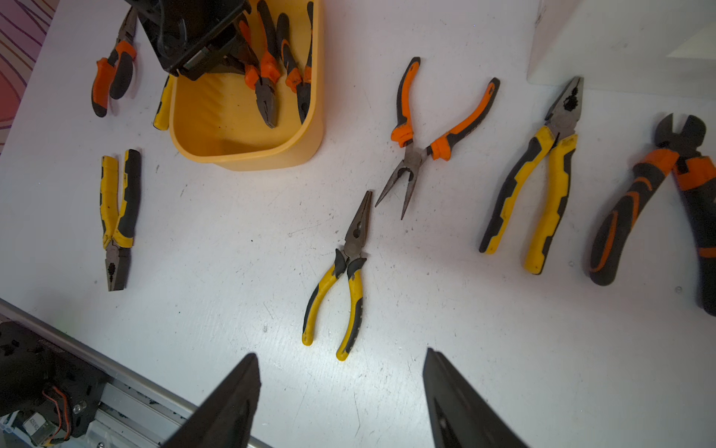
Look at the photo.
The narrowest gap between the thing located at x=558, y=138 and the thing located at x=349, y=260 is 0.109m.
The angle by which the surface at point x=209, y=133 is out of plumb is 12 degrees.
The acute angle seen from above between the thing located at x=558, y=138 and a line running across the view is 66 degrees.
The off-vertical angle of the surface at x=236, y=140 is 87 degrees.
